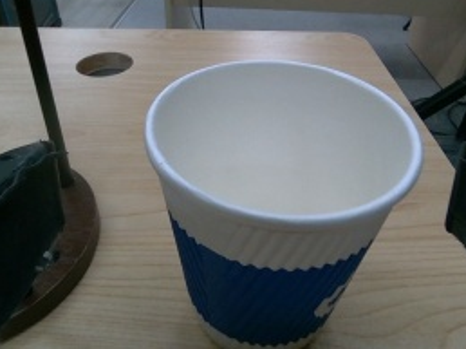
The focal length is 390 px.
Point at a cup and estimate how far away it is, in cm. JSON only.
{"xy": [284, 145], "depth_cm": 16.2}
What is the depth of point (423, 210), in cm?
21.2
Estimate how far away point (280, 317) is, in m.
0.120
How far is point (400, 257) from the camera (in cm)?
18.7
